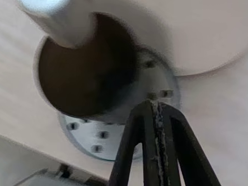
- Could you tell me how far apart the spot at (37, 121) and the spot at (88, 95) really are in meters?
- 0.194 meters.
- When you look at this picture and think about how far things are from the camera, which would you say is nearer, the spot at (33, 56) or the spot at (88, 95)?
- The spot at (88, 95).
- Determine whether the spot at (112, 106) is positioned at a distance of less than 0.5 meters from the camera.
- Yep.
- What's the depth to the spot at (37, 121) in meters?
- 0.423 meters.
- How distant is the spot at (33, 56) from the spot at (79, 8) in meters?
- 0.283 meters.
